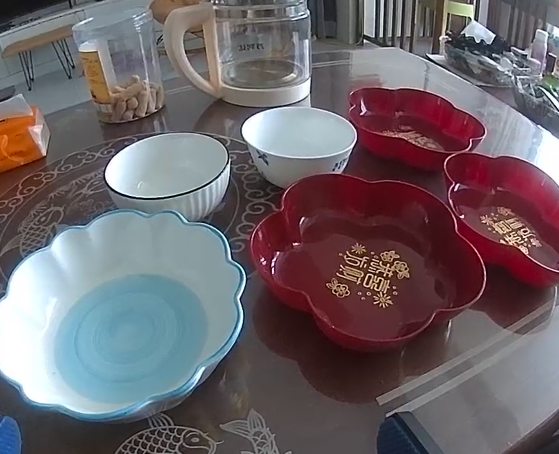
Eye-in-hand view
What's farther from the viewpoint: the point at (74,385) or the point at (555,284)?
point at (555,284)

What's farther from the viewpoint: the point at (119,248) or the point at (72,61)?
point at (72,61)

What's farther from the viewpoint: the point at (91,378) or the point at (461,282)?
point at (461,282)

